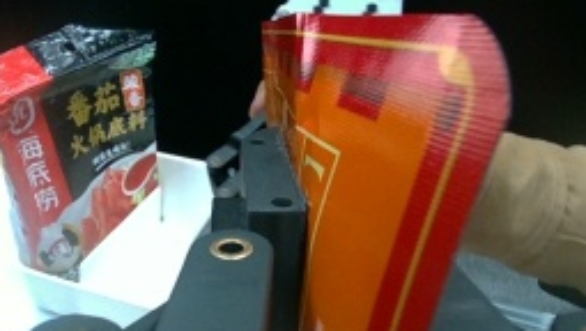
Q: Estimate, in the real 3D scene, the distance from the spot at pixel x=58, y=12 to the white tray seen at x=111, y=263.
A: About 92.6 cm apart.
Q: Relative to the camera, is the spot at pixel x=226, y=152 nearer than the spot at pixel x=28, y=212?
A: Yes.
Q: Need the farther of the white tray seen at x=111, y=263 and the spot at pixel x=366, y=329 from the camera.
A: The white tray seen at x=111, y=263, I'd say.
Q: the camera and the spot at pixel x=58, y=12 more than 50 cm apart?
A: Yes.
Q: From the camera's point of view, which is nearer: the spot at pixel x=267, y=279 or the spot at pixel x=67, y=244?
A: Closer: the spot at pixel x=267, y=279
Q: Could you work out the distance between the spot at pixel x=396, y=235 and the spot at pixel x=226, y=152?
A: Estimated: 19.5 cm.
